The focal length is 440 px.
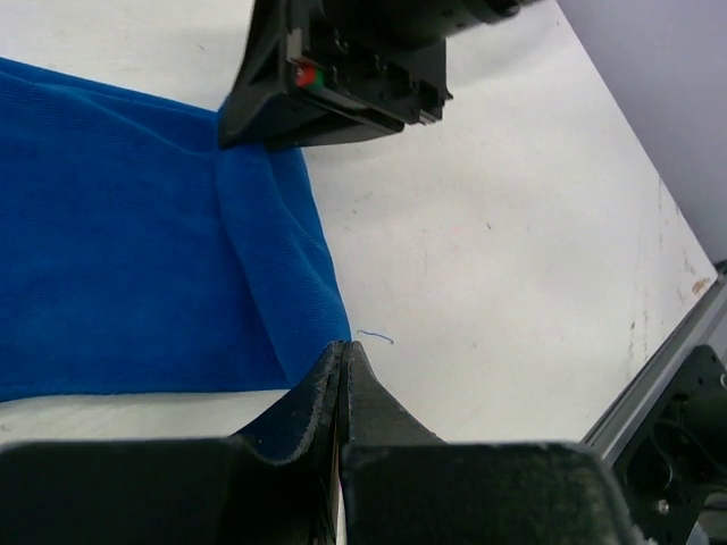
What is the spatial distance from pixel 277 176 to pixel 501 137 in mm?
219

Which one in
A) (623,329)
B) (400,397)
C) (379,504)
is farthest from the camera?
(623,329)

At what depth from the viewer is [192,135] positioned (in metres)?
0.222

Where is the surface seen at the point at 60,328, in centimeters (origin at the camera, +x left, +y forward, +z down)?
(12.0, 16.9, 2.0)

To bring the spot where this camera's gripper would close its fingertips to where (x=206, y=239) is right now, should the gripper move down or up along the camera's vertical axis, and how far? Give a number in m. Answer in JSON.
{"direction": "up", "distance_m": 0.042}

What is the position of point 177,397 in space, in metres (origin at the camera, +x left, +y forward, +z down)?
(0.085, 0.193, 0.054)

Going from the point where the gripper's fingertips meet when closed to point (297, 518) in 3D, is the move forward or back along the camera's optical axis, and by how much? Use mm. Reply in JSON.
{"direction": "back", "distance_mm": 94}

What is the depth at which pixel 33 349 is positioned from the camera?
0.163 meters

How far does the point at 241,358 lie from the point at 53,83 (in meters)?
0.154

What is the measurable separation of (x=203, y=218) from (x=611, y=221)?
0.368 metres

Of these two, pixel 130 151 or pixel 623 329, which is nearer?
pixel 130 151

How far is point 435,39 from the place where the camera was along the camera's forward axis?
157 millimetres

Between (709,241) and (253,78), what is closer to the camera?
(253,78)

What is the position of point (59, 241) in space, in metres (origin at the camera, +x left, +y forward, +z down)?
(0.127, 0.179, -0.014)

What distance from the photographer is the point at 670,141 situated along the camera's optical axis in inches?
21.13

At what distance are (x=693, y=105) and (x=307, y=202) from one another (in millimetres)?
511

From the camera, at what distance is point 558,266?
353mm

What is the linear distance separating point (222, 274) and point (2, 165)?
9.6cm

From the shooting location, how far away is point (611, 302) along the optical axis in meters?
0.373

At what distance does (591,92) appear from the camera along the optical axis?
0.482 meters

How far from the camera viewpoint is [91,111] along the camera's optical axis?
0.196 m

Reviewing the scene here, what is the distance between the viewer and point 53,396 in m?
0.173

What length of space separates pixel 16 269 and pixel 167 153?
0.081 metres

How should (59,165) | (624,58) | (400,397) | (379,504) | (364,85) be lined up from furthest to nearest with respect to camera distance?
(624,58) → (400,397) → (59,165) → (364,85) → (379,504)

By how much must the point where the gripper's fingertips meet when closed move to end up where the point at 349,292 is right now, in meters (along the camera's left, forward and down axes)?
(0.004, 0.105, -0.015)

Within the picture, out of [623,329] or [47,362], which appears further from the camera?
[623,329]

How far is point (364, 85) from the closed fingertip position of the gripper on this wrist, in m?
0.092
